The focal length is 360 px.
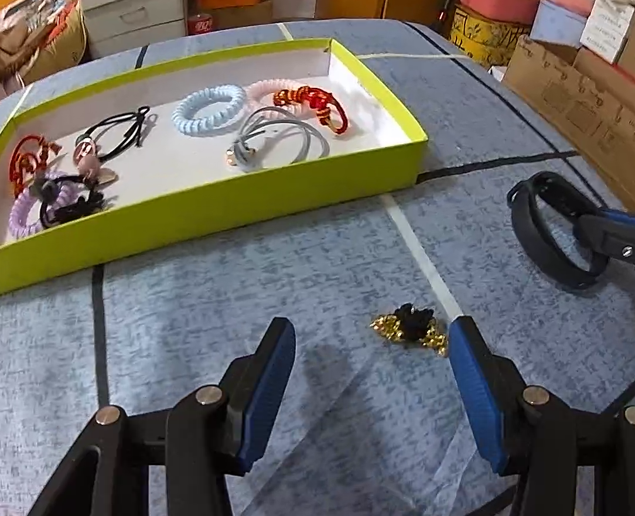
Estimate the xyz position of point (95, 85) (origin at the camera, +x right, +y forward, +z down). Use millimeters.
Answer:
(-172, 211, -122)

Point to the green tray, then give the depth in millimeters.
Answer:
(188, 215), 153 millimeters

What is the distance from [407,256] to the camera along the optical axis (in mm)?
166

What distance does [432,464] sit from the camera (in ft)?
0.364

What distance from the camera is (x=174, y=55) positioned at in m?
0.293

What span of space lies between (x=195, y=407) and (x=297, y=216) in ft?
0.386

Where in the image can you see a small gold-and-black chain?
[410, 329]

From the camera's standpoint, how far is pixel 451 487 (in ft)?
0.343

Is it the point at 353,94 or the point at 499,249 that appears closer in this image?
the point at 499,249

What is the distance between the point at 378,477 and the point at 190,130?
0.212 meters

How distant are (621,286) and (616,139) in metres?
0.463

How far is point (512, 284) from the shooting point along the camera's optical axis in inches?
6.17

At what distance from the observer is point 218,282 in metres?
0.154

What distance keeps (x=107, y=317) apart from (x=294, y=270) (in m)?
0.090

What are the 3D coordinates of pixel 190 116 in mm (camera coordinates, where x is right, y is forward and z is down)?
(-91, 226, -95)

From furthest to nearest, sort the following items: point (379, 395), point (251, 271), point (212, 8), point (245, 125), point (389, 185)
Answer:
point (212, 8) → point (245, 125) → point (389, 185) → point (251, 271) → point (379, 395)

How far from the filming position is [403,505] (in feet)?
0.335

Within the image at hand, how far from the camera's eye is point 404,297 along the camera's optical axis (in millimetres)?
154

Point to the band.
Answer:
(550, 232)

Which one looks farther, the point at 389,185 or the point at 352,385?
the point at 389,185
